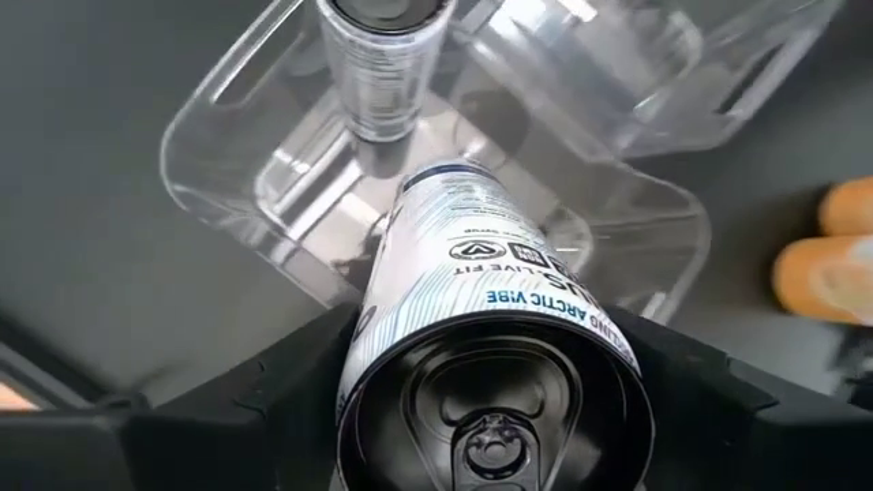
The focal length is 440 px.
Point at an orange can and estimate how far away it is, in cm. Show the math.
Position in the image: (823, 270)
Edge pixels: (822, 239), (822, 318)
Size in the image = 318 − 239 = 79 px
Physical size ≈ 6.0 cm
Depth = focal length × physical size / size in the image = 440 × 6.0 / 79 = 33.4 cm
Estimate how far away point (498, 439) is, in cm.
7.1
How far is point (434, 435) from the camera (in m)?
0.076
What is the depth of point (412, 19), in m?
0.170
